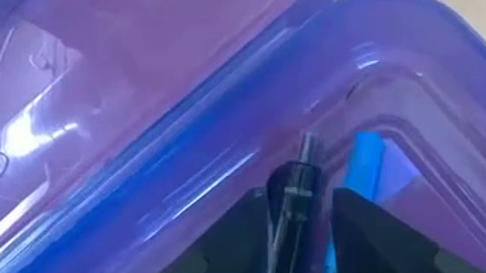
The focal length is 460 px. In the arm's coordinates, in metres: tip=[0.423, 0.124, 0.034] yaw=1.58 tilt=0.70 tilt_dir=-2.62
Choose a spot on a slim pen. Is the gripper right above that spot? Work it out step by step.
Slim pen: at (288, 217)
Spot straight below the gripper: (344, 224)
Error right in the image: about -0.013 m
Error up in the image: about 0.002 m
Image right, in the arm's axes = (cos(yaw), sin(yaw)) = (cos(1.58), sin(1.58)) = (-0.009, 1.000)
Image up, in the arm's axes = (-sin(yaw), cos(yaw)) = (-1.000, -0.009)
Move = error right * image right + error up * image up = -0.013 * (-0.009, 1.000) + 0.002 * (-1.000, -0.009) = (-0.002, -0.013) m
Target = tip + move = (0.423, 0.124) + (-0.002, -0.013) = (0.421, 0.111) m
Length of the move = sqrt((-0.002)^2 + (-0.013)^2) = 0.013 m
Lined up (within 0.02 m)? 0.013 < 0.02, so yes
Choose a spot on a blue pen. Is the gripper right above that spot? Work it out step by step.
Blue pen: at (365, 162)
Spot straight below the gripper: (344, 224)
Error right in the image: about 0.009 m
Error up in the image: about 0.017 m
Image right, in the arm's axes = (cos(yaw), sin(yaw)) = (cos(1.58), sin(1.58)) = (-0.009, 1.000)
Image up, in the arm's axes = (-sin(yaw), cos(yaw)) = (-1.000, -0.009)
Move = error right * image right + error up * image up = 0.009 * (-0.009, 1.000) + 0.017 * (-1.000, -0.009) = (-0.017, 0.009) m
Target = tip + move = (0.423, 0.124) + (-0.017, 0.009) = (0.406, 0.133) m
Length of the move = sqrt((-0.017)^2 + 0.009^2) = 0.019 m
Lined up (within 0.02 m)? 0.019 < 0.02, so yes
